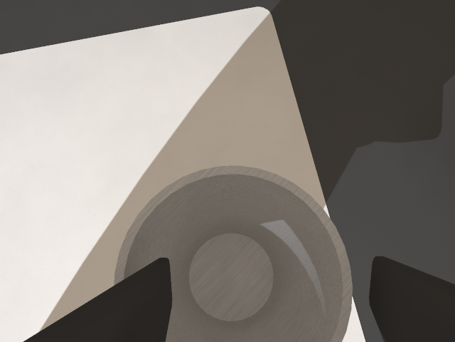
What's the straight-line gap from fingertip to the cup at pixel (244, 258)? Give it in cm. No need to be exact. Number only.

8

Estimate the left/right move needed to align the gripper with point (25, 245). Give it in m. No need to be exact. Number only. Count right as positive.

-0.13

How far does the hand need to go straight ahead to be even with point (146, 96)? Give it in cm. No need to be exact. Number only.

13

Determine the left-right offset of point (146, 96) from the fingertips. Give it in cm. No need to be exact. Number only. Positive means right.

-7

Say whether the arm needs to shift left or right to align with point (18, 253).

left

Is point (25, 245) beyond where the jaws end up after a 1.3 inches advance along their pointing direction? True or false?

true

